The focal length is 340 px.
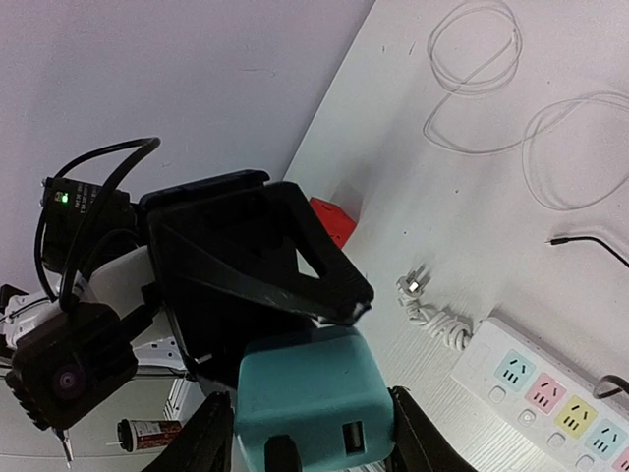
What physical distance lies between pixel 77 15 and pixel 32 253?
395mm

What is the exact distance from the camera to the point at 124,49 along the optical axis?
402 mm

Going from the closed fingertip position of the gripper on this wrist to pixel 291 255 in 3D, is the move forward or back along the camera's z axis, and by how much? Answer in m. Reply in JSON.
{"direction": "forward", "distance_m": 0.067}

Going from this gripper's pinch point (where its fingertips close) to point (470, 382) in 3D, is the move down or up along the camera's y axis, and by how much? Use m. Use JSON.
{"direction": "down", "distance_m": 0.102}

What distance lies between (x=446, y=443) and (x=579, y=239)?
1.085 feet

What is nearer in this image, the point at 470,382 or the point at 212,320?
the point at 212,320

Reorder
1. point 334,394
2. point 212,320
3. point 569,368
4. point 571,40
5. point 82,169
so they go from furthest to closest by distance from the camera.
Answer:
point 82,169 > point 571,40 > point 569,368 > point 212,320 > point 334,394

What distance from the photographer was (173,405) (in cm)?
85.5

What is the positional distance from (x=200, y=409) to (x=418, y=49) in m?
0.560

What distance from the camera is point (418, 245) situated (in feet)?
1.389

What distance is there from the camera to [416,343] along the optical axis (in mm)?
398

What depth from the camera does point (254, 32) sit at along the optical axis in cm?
49.7

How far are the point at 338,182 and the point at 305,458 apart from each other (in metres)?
0.503

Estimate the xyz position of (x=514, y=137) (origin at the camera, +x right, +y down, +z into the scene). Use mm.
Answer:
(248, -119, 342)

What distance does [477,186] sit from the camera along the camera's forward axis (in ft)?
1.227

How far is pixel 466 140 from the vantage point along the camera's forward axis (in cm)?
39.2

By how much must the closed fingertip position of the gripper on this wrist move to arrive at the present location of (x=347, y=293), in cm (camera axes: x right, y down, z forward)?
(1.2, -3.6, 0.3)

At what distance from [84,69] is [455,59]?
1.792 ft

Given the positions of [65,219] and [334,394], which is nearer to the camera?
[334,394]

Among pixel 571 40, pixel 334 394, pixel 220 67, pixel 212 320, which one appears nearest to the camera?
pixel 334 394

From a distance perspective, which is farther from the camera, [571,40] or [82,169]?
[82,169]

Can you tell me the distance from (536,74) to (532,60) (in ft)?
0.075

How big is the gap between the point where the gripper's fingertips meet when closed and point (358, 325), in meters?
0.391

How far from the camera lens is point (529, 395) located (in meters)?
0.258

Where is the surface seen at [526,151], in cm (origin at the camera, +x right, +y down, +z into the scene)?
(25.5, -9.9, 33.0)

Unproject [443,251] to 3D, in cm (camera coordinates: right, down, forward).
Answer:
(16.8, 1.8, 39.5)

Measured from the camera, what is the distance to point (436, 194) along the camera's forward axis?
1.362ft
